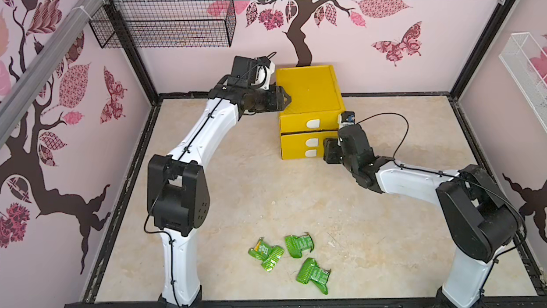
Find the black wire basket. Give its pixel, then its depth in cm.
(133, 15), 106.7 cm
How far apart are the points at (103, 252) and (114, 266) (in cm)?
10.0
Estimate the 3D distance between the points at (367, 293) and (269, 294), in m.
0.245
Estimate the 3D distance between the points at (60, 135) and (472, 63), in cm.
128.4
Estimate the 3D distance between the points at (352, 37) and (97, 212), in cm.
96.9
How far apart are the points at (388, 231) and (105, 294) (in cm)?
76.1
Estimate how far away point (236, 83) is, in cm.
74.0
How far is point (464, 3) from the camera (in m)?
1.002
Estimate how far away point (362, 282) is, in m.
0.813
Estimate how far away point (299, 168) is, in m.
1.026
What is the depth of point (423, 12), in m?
1.021
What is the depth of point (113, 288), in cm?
80.8
